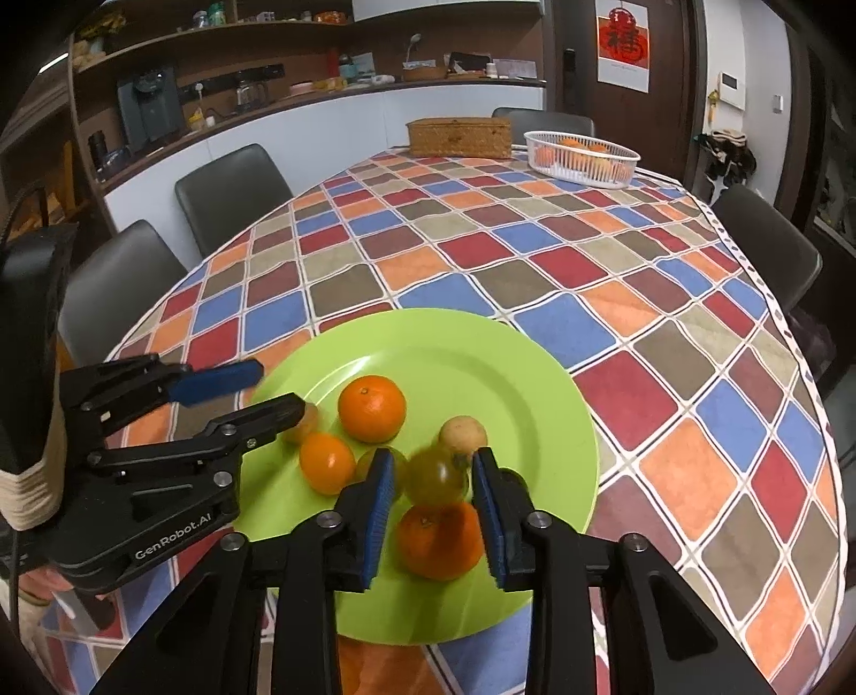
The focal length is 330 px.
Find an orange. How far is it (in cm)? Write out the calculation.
Location: (373, 406)
Endpoints: (338, 409), (406, 409)
Apparent span = 406 - 338 = 68 px
Physical span ≈ 3.8 cm
Depth = focal length · physical span / apparent span = 330 · 3.8 / 68 = 18.4 cm
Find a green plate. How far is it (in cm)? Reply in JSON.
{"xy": [453, 363], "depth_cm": 22.7}
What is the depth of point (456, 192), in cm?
49.0
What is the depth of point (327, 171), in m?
1.24
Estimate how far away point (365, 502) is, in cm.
8.8
